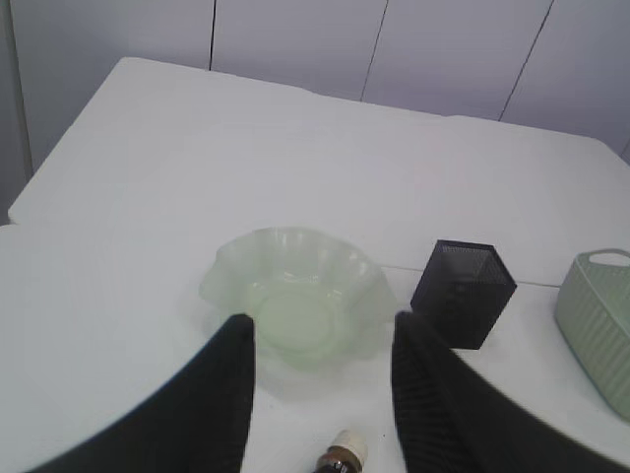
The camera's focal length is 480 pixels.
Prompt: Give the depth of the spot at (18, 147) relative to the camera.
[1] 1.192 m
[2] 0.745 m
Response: 1

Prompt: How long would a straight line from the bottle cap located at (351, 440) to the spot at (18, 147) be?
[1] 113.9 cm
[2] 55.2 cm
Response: 1

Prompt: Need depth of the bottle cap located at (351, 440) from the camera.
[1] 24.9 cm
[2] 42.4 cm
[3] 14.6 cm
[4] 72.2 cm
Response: 2

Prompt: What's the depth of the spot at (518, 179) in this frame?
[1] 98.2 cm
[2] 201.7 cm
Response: 1

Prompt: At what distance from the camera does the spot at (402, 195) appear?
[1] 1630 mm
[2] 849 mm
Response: 2

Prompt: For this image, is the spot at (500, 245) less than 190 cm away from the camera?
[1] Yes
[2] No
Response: 1

